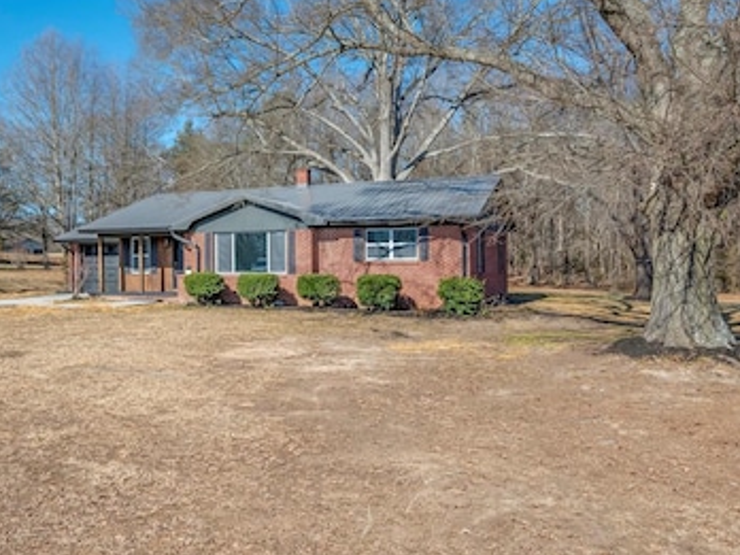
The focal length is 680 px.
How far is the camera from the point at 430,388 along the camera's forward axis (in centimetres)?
797

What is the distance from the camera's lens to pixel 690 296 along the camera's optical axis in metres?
10.6

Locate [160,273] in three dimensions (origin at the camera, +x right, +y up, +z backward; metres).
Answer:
(-7.25, 0.15, -22.57)

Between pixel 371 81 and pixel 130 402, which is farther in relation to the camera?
pixel 371 81

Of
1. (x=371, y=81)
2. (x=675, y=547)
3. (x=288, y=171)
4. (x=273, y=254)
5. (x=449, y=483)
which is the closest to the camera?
(x=675, y=547)

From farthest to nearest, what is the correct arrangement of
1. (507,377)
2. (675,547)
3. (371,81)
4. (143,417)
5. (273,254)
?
(371,81), (273,254), (507,377), (143,417), (675,547)

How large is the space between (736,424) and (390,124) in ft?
64.1

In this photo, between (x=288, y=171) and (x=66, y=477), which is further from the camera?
(x=288, y=171)

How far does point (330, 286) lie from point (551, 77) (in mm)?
9759

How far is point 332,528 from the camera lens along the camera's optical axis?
3778 millimetres

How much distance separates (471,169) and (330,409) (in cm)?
2624

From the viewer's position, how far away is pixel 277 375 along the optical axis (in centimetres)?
846

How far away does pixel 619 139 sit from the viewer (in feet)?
32.6

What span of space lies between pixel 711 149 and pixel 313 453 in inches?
237

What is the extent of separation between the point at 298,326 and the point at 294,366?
17.5 feet

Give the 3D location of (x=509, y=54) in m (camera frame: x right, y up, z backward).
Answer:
(2.14, 3.57, -11.57)

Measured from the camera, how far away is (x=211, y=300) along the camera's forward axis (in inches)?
781

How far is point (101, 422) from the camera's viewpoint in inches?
230

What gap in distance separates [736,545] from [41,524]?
376 cm

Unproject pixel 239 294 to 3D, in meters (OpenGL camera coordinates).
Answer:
(-3.89, -0.50, -19.63)

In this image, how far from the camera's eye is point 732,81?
8381 mm

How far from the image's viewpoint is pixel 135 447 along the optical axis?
5118 mm

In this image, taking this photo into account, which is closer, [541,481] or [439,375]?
[541,481]
